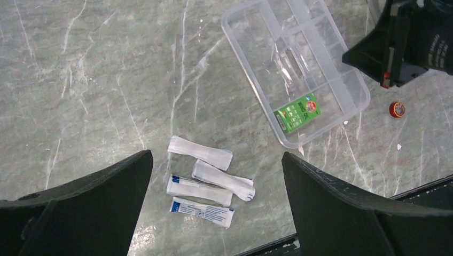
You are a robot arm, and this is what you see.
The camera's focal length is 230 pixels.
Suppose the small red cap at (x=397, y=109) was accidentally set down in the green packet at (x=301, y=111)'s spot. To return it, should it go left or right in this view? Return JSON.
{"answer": "right"}
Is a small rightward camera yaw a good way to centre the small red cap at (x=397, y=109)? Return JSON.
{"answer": "yes"}
